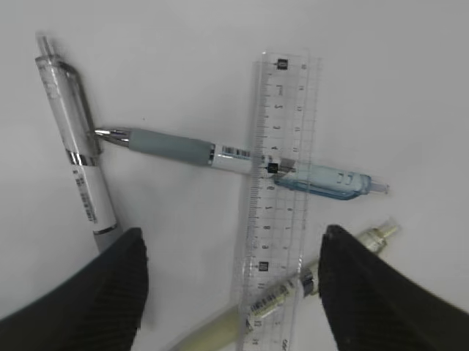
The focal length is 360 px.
- In image terms, which way, right or left, should the gripper shift to go from the blue-tipped pen at pixel (242,156) over to the white pen at pixel (80,183)?
(a) right
(b) left
- (b)
- Annotating this image, I draw a line starting at the gripper and ending at the white pen at pixel (80,183). Does it head left or right?
(a) right
(b) left
- (b)
